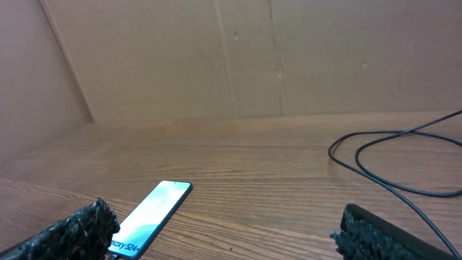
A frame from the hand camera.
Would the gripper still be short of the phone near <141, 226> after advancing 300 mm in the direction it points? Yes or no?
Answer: No.
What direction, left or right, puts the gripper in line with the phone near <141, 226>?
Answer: Left.
